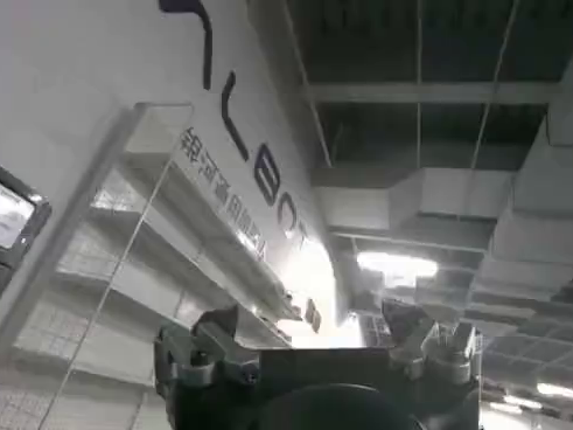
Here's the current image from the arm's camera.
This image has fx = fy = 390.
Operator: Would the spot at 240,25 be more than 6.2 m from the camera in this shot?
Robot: No.
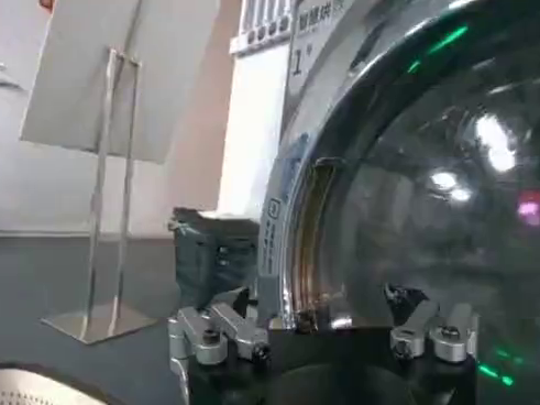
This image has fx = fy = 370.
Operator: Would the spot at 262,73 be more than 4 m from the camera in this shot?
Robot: No.
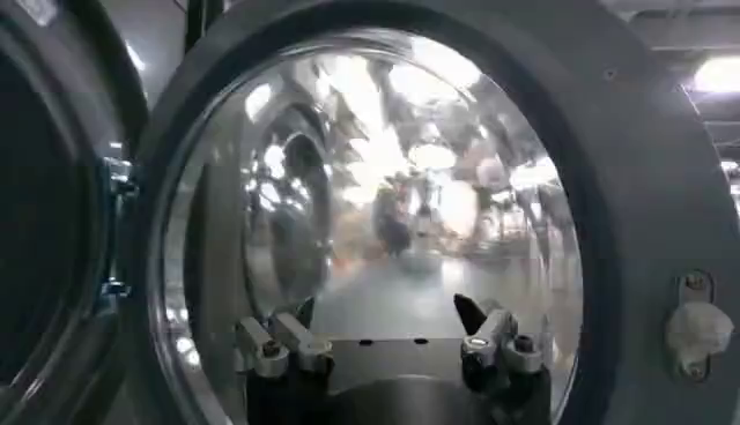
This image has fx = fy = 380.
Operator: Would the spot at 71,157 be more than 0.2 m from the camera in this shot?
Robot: Yes.
